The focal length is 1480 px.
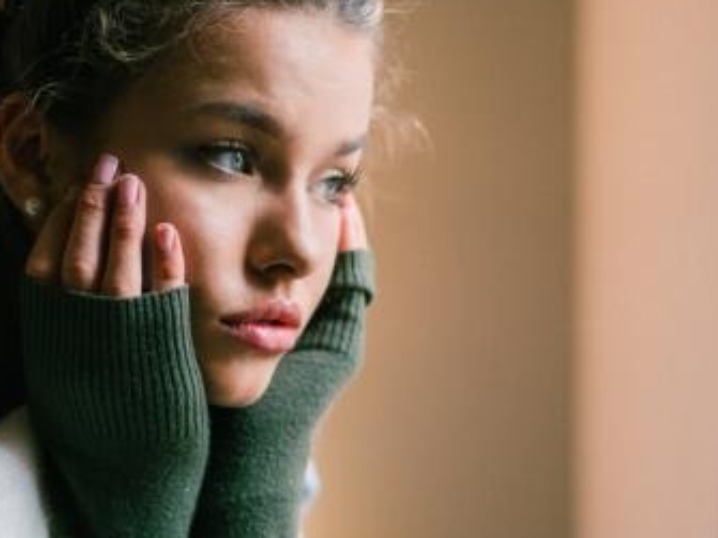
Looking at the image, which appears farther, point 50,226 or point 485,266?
point 485,266

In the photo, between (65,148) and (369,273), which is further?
(369,273)

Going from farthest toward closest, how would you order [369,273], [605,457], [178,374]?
[605,457], [369,273], [178,374]

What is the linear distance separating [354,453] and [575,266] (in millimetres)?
400

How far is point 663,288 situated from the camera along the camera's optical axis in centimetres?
175

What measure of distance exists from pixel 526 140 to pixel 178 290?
4.43ft

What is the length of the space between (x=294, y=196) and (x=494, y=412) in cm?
128

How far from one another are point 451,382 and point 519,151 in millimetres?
332

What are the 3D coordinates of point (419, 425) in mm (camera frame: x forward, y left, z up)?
(2012, -82, -214)

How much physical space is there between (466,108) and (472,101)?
1 cm

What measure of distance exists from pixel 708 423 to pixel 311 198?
36.1 inches

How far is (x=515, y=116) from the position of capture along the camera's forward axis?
6.71ft

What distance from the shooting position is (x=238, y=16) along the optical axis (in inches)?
31.3

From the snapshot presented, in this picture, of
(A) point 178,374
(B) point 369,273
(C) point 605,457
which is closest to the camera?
(A) point 178,374

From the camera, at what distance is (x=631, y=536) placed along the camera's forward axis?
184cm

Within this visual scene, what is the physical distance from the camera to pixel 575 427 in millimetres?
2042

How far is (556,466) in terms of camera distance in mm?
2038

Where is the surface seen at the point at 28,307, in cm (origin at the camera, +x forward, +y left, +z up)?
(75, 17, -2)

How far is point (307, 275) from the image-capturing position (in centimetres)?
80

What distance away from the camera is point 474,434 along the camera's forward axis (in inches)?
79.7

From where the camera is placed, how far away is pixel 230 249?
79 cm

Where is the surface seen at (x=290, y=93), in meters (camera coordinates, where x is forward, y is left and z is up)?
(0.78, 0.04, 0.09)

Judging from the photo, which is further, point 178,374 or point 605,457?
point 605,457
